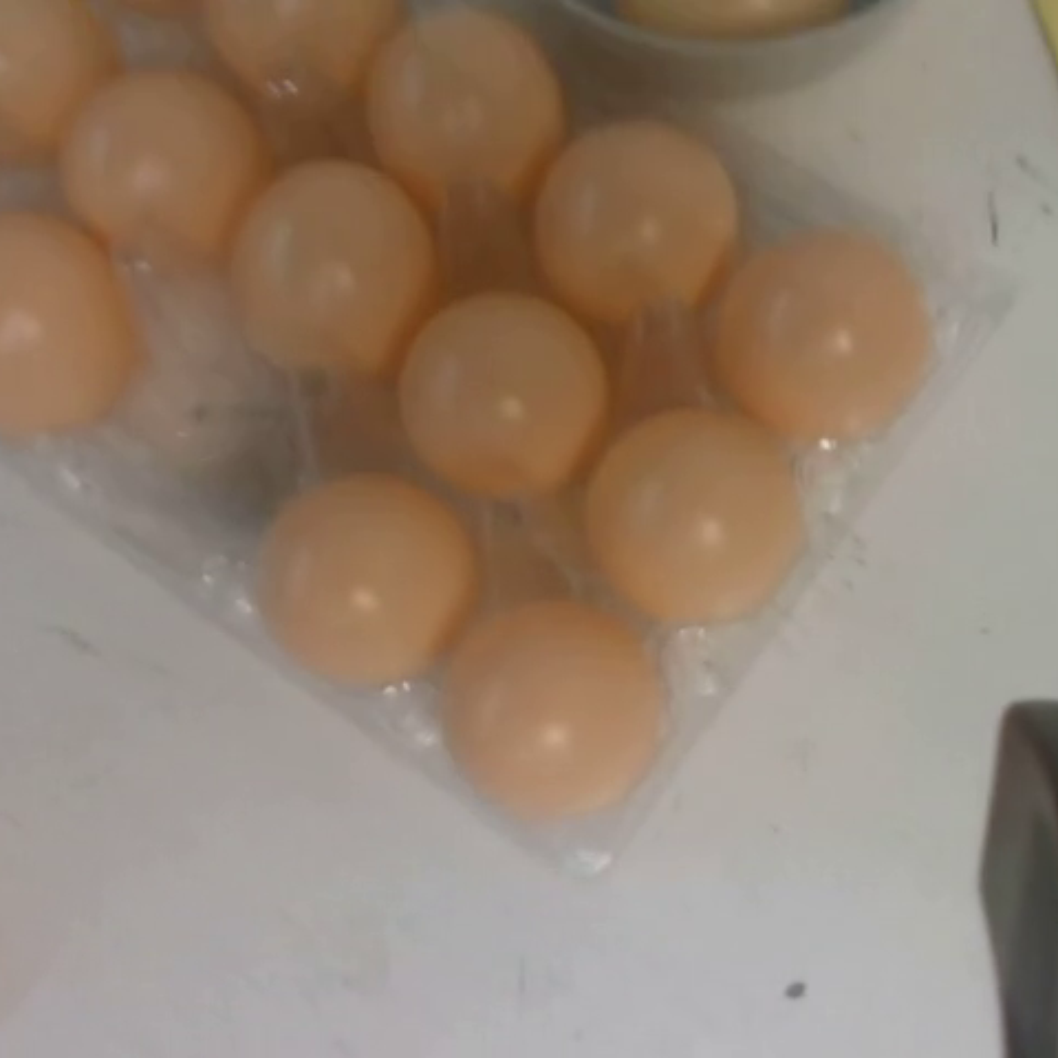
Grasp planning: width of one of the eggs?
Around 42 mm.

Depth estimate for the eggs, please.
Around 266 mm.

